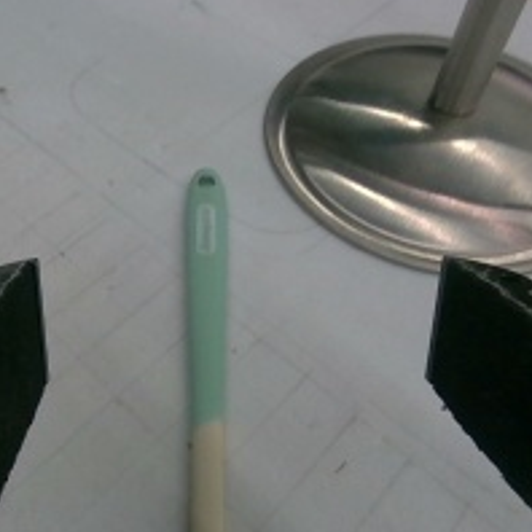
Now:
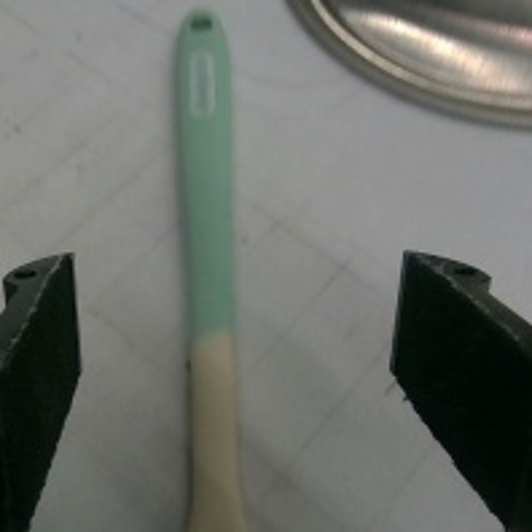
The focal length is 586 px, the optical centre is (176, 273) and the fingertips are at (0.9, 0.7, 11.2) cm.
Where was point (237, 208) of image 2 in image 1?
[230, 326]
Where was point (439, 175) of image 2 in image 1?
[383, 307]
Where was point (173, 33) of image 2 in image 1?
[184, 185]
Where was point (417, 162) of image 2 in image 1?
[367, 296]
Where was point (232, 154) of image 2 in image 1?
[227, 284]
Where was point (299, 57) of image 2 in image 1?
[279, 210]
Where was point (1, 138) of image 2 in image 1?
[49, 260]
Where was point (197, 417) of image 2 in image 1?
[196, 485]
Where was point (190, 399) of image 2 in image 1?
[190, 470]
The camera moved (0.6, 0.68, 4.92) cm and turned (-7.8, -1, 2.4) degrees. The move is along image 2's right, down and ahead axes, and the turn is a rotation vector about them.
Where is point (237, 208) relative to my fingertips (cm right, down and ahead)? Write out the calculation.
Match in image 1: (230, 326)
Lens distortion: small
Corrected for the turn = (230, 326) rotated by (7.8, 1, -2.4) degrees = (241, 244)
Disparity in y = 244 - 208 = 36 px
Pixels from centre = 244 - 273 = -29 px
Depth = (focal length * move down - pixels from centre * move ahead) / disparity = (586 * 0.68 - (-29) * 4.92) / 36 = (398.48 - (-142.68)) / 36 = 541.16 / 36 = 15.0 cm
Right of the camera = (x - centre x) * depth / focal length = (237 - 176) * 15.0 / 586 = 1.6 cm
Down from the camera = (y - centre y) * depth / focal length = (208 - 273) * 15.0 / 586 = -1.7 cm
Offset = (right, down, depth) - fingertips = (1.6, -1.7, 15.0) - (0.9, 0.7, 11.2) = (0.7, -2.4, 3.8) cm
Is that point where the fingertips would close? no
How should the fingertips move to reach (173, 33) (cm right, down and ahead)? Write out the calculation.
Match in image 1: (184, 185)
Lens distortion: small
Corrected for the turn = (184, 185) rotated by (7.8, 1, -2.4) degrees = (189, 101)
Disparity in y = 101 - 33 = 68 px
Pixels from centre = 101 - 273 = -172 px
Depth = (focal length * move down - pixels from centre * move ahead) / disparity = (586 * 0.68 - (-172) * 4.92) / 68 = (398.48 - (-846.24)) / 68 = 1244.72 / 68 = 18.3 cm
Right of the camera = (x - centre x) * depth / focal length = (173 - 176) * 18.3 / 586 = -0.1 cm
Down from the camera = (y - centre y) * depth / focal length = (33 - 273) * 18.3 / 586 = -7.5 cm
Offset = (right, down, depth) - fingertips = (-0.1, -7.5, 18.3) - (0.9, 0.7, 11.2) = (-1.0, -8.2, 7.1) cm
Is that point where the fingertips would close? no
